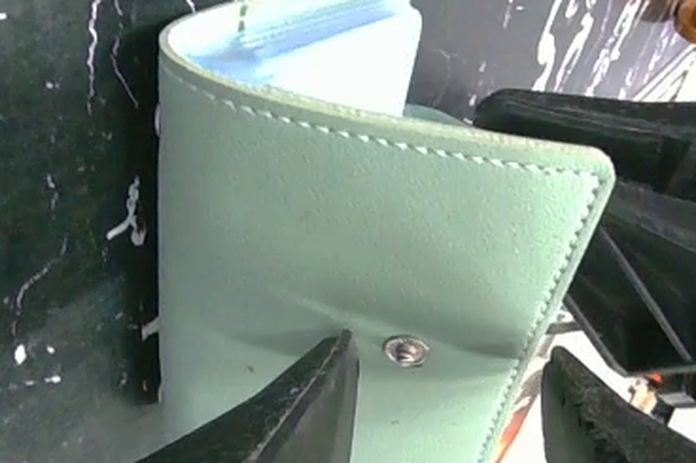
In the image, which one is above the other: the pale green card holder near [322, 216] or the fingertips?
The pale green card holder near [322, 216] appears above the fingertips in the image.
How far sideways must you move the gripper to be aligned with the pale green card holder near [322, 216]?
Approximately 2.0 centimetres to the left.
